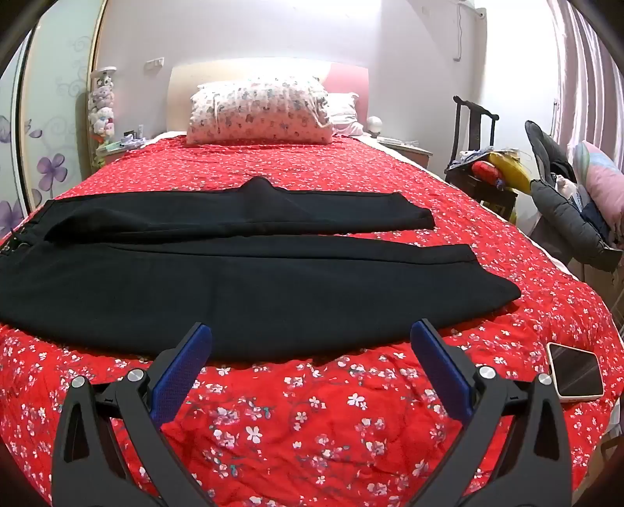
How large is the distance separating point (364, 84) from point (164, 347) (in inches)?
75.92

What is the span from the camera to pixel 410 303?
0.678 ft

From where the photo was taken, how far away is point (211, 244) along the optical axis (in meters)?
0.276

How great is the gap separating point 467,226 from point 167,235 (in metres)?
0.520

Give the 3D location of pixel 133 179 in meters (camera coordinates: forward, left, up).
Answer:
(0.546, 0.530, 0.220)

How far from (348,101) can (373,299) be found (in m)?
1.638

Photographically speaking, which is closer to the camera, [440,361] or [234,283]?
[440,361]

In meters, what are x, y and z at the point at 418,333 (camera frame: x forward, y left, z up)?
(0.102, -0.050, -0.038)

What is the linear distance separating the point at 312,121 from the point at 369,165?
0.396 m

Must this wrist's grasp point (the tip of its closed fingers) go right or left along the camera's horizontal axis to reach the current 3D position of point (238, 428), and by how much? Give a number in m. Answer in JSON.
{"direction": "left", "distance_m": 0.041}

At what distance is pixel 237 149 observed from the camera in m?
0.852

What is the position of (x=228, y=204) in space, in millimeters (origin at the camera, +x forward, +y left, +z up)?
(371, 135, 80)

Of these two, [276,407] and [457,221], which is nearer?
[276,407]

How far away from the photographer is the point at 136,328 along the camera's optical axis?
153 mm

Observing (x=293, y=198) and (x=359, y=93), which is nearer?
(x=293, y=198)

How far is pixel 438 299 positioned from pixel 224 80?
1.828m

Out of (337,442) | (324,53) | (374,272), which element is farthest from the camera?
(324,53)

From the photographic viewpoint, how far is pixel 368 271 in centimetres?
25.0

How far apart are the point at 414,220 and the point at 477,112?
1.734 meters

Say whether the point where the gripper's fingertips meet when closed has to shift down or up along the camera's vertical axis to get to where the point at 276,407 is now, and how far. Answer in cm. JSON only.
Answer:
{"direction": "down", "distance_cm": 5.1}

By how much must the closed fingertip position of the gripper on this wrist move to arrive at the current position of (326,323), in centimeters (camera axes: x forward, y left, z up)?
(5.3, -1.0, -1.8)

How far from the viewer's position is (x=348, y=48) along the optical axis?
1.333 meters

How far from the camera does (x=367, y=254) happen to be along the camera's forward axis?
279 millimetres

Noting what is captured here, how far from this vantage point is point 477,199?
3.967 ft

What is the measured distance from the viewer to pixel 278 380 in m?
0.136

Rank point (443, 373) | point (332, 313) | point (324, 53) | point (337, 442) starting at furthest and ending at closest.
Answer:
point (324, 53)
point (332, 313)
point (337, 442)
point (443, 373)

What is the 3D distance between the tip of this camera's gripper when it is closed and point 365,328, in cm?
6.6
